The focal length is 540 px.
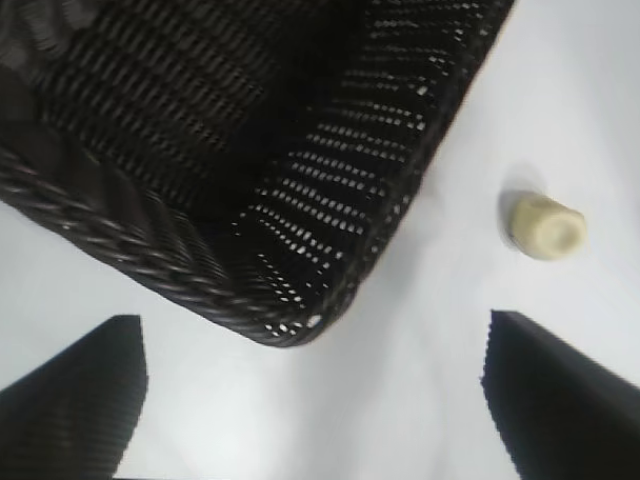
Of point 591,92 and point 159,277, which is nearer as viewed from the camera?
point 159,277

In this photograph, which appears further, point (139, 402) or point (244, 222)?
point (244, 222)

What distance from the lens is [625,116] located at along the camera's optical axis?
20.85 inches

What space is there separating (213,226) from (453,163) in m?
0.206

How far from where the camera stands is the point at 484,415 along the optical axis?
480 millimetres

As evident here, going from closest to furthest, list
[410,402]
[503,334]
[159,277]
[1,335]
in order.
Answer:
[503,334]
[159,277]
[1,335]
[410,402]

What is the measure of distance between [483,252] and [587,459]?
38.0cm

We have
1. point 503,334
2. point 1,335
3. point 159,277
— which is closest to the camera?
point 503,334

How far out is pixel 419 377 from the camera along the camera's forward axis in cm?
43.4

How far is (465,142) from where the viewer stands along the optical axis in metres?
0.433

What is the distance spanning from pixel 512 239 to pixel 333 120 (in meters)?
0.218

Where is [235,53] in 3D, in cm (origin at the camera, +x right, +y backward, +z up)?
(-5.0, -31.7, 11.0)

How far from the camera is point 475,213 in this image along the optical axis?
0.446m

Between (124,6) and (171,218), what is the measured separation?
0.118 metres

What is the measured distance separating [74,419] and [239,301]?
0.150 meters

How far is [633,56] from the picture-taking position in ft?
1.719

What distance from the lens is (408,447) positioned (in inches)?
17.26

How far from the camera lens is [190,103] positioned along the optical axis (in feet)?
1.017

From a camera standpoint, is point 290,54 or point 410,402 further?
point 410,402

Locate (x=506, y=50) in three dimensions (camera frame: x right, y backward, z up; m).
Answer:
(0.154, -0.445, 0.157)

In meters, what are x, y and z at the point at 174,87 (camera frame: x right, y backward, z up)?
(-0.082, -0.306, 0.086)

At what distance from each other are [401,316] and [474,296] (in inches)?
2.99

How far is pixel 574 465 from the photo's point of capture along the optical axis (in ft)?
0.303
